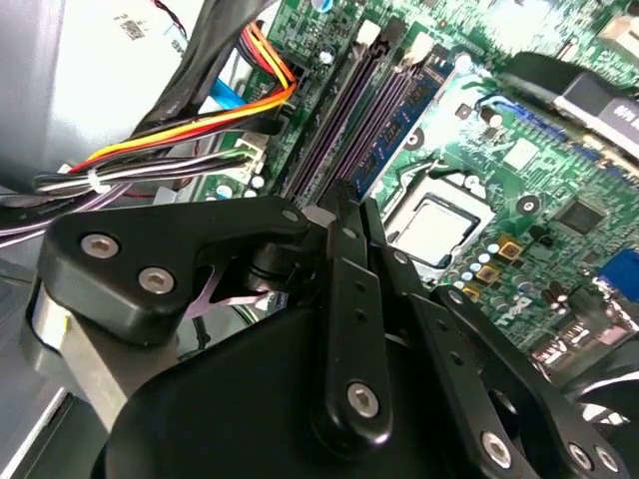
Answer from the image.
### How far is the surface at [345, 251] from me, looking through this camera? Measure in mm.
The depth is 116 mm.

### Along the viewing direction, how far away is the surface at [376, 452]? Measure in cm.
The surface at [376, 452] sits about 6.5 cm away.

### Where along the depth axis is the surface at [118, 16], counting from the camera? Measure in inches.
Approximately 5.0 in.

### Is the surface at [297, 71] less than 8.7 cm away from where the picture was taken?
no

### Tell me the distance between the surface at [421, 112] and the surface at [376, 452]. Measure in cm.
Just about 12.7 cm.

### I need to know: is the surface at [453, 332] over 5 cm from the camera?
yes

